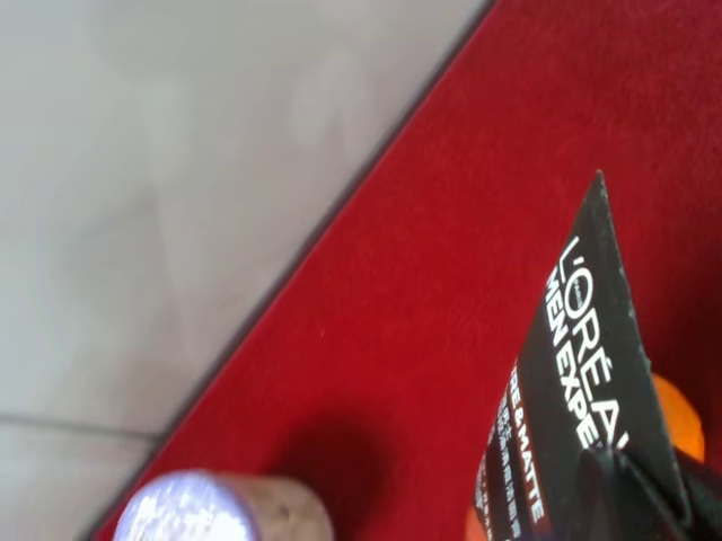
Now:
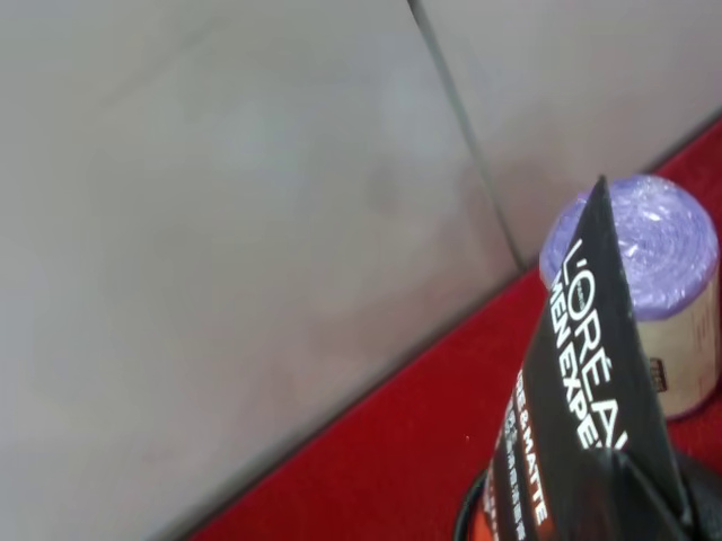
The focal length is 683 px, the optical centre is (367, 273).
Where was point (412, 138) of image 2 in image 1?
out of view
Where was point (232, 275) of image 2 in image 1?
out of view
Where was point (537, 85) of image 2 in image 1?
[87, 345]
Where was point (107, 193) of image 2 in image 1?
out of view
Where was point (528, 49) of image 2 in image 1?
[56, 332]
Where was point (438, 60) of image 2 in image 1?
out of view
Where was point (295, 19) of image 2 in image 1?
out of view
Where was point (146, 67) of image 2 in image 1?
out of view
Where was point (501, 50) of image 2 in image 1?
[20, 352]
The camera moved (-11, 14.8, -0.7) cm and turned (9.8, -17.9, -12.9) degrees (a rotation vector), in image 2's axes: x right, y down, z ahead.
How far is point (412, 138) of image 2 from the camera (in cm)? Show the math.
Match in image 1: out of view, so can't triangulate
Depth ≈ 28.9 cm
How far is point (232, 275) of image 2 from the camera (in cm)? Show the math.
Match in image 1: out of view, so can't triangulate
Depth ≈ 28.6 cm
